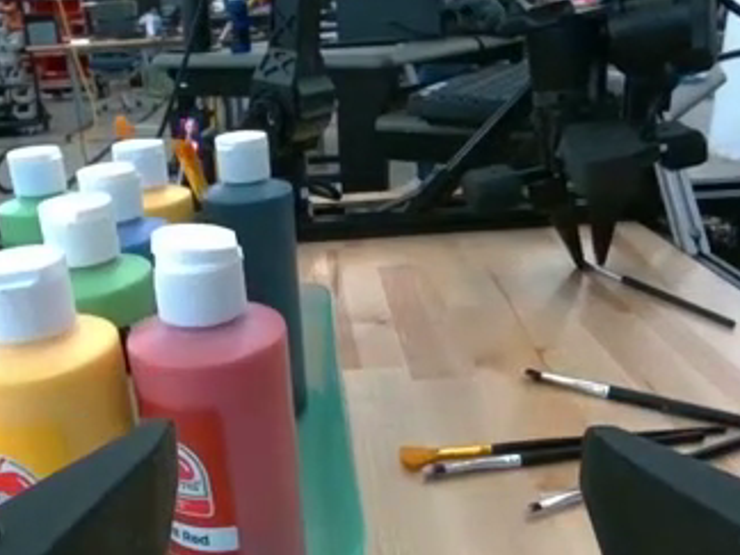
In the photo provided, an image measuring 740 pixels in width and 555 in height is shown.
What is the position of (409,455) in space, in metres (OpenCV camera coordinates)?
(0.022, 0.103, 0.424)

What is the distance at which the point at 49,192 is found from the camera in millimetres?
399

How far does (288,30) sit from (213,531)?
506 mm

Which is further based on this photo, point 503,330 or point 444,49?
point 444,49

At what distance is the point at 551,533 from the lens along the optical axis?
0.363 metres

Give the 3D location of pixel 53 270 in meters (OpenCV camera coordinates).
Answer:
(-0.100, -0.002, 0.226)

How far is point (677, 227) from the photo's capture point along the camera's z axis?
0.729m

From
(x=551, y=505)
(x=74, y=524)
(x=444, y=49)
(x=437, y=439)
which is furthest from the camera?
(x=444, y=49)

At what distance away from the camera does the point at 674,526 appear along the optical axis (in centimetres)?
8.5

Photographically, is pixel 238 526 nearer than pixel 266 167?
Yes

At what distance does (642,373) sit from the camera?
20.00 inches

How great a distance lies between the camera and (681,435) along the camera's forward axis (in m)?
0.433

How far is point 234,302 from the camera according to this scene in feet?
0.760

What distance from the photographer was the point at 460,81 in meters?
1.114

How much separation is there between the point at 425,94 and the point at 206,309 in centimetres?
89.7

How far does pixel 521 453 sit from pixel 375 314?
8.58 inches

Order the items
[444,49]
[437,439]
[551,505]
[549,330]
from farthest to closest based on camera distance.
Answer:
[444,49]
[549,330]
[437,439]
[551,505]

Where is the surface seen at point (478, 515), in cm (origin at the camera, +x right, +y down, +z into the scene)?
(5.5, 12.3, 37.9)

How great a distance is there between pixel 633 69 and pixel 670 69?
0.024 meters

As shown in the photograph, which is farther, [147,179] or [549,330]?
[549,330]

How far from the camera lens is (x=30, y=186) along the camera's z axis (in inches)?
15.59

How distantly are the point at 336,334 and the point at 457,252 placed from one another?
0.205 m

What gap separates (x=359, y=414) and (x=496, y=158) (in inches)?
17.54
